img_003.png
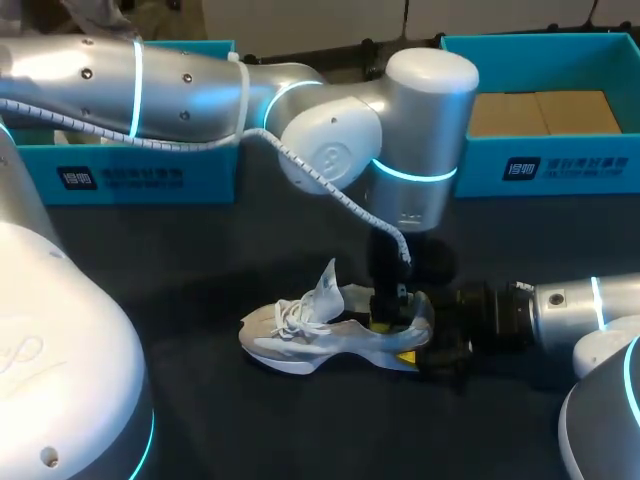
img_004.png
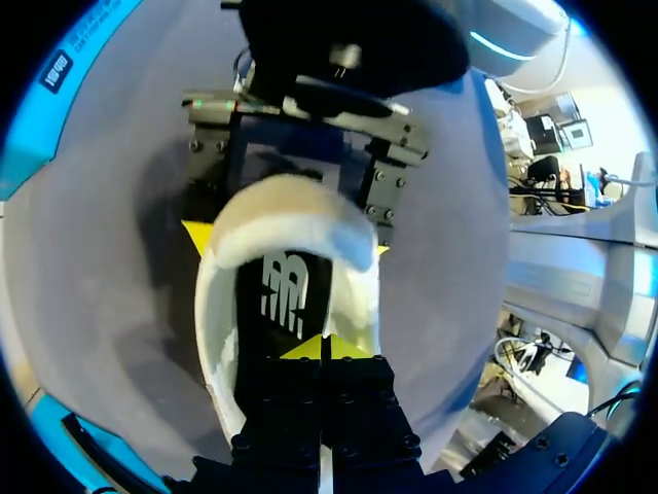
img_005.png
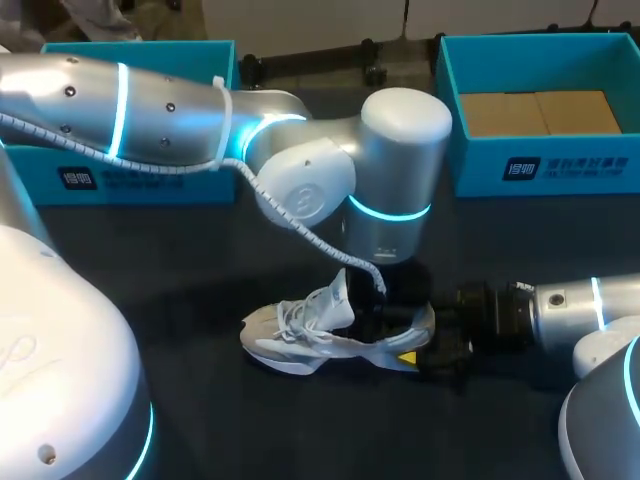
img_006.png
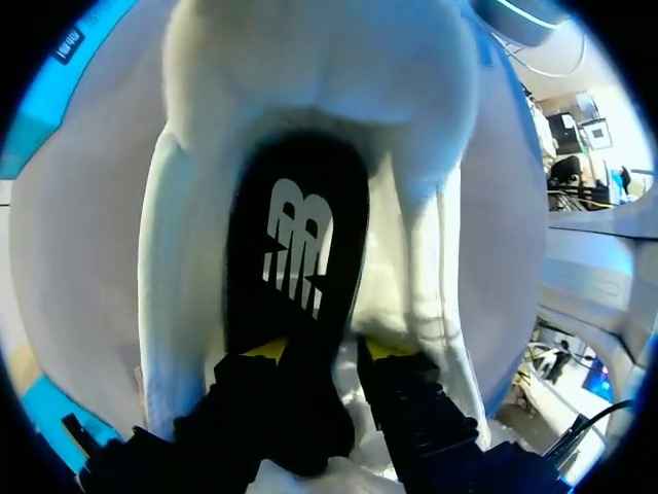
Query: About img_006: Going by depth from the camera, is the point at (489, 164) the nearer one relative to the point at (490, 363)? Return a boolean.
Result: true
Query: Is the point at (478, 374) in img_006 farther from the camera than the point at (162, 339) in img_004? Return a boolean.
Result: true
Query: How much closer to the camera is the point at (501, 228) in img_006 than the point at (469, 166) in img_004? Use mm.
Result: 55 mm
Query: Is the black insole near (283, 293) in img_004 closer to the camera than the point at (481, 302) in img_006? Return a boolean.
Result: true
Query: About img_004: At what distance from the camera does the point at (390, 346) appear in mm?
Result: 205 mm
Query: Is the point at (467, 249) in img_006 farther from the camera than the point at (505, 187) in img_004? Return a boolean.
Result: false
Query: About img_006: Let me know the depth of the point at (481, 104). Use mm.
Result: 143 mm
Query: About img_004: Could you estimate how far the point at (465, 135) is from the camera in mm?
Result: 212 mm
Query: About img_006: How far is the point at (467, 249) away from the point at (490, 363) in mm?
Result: 167 mm
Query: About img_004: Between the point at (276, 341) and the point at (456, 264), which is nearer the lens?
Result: the point at (276, 341)
